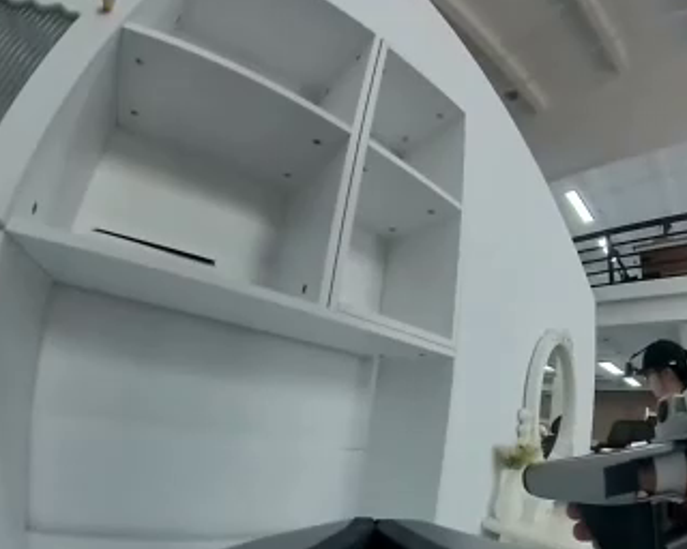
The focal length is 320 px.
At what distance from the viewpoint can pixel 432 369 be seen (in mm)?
621

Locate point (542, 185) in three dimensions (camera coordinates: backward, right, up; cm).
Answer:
(-170.0, 110.2, 55.5)

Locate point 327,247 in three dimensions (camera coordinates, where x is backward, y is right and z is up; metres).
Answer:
(-0.490, -0.024, 0.040)

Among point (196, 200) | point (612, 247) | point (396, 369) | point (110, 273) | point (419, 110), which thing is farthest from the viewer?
point (612, 247)

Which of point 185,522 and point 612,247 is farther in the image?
point 612,247

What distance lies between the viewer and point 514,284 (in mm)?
1259

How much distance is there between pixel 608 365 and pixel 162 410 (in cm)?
674.1

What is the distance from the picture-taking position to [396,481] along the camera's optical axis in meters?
0.58

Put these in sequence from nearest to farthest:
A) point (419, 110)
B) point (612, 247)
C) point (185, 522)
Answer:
point (185, 522)
point (419, 110)
point (612, 247)

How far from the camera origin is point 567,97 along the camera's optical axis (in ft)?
13.62

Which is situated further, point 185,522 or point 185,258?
point 185,522

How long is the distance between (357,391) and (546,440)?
4.186 feet

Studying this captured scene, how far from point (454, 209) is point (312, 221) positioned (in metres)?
0.32

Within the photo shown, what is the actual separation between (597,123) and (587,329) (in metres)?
3.92

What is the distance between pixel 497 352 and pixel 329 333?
81.3 centimetres

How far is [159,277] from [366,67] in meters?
0.56

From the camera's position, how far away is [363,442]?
707mm

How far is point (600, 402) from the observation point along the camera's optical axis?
512.1 cm

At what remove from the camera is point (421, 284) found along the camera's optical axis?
721 millimetres

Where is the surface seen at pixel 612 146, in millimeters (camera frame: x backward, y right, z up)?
(-3802, 3685, 2039)

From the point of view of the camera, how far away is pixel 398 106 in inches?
32.76

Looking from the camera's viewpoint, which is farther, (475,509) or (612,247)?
(612,247)

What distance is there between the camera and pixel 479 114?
1399 millimetres
